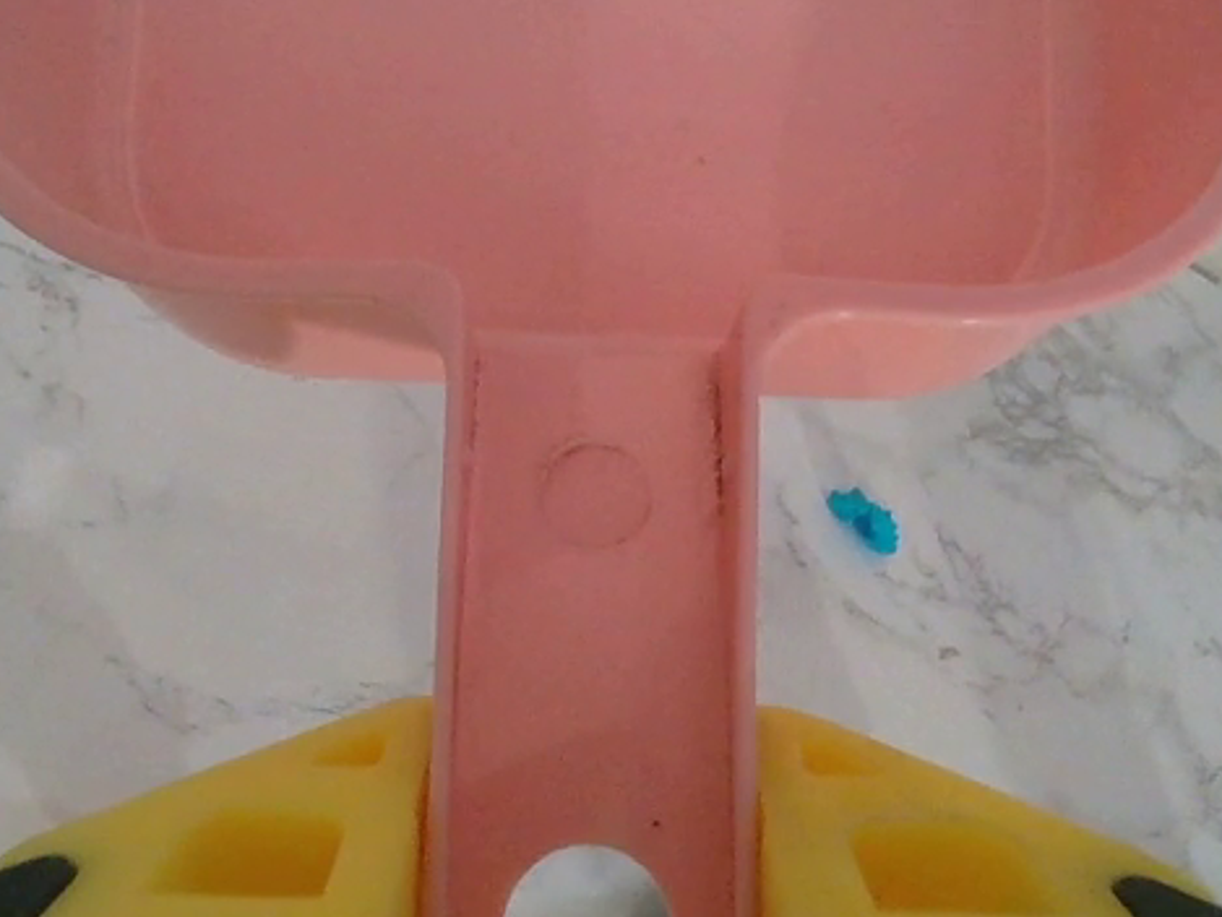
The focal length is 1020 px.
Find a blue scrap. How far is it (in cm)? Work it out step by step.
Position in the image: (868, 519)
Edge pixels: (840, 490), (897, 547)
Span in pixels = √((897 − 840)² + (547 − 490)²) = 81 px
Actual span ≈ 3.6 cm
Distance from the camera = focal length × actual span ÷ span in pixels = 1020 × 3.6 ÷ 81 = 45.3 cm
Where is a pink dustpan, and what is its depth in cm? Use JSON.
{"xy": [655, 128], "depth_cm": 13.0}
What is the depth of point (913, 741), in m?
0.42
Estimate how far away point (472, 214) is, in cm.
12.8
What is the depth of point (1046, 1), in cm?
13.3
